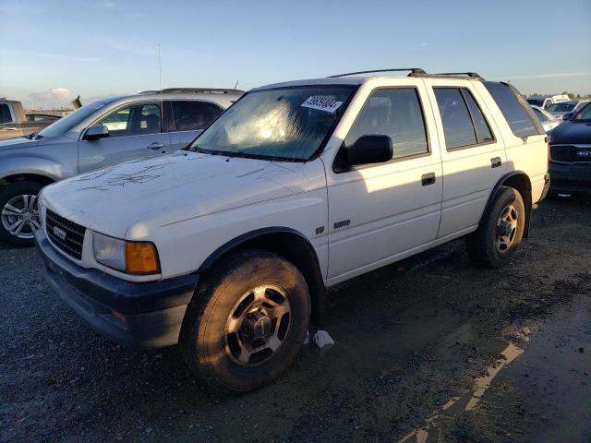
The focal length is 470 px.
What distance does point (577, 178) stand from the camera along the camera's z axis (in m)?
7.22

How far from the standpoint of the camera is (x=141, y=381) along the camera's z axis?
2965 millimetres

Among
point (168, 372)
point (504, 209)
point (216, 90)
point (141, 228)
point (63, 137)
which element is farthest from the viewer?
point (216, 90)

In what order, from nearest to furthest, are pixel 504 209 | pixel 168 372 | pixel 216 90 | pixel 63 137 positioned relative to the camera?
pixel 168 372
pixel 504 209
pixel 63 137
pixel 216 90

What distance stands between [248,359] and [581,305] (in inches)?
115

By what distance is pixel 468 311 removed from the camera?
3.88 m

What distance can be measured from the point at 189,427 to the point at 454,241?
430cm

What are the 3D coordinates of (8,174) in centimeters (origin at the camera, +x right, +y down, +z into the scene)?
(-344, -56, 561)

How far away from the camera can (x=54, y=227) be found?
3012 mm

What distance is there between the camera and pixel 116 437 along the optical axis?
2.46 meters

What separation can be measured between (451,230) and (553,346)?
1255mm

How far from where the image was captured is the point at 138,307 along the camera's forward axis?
233 cm

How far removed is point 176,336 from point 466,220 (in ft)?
9.56

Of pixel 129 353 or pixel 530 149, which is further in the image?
pixel 530 149

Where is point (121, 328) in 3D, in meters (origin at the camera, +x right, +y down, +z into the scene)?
(-0.91, 0.56, 2.43)

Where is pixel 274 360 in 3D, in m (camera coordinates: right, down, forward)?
(-0.13, 0.86, 2.88)

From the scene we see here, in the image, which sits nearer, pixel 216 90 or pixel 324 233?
pixel 324 233

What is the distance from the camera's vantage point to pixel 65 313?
12.8 feet

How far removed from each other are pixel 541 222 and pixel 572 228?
0.43 m

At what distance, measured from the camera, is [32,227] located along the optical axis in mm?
5672

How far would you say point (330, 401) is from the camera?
271cm

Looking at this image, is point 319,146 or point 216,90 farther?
point 216,90

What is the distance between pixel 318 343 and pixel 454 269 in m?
2.17
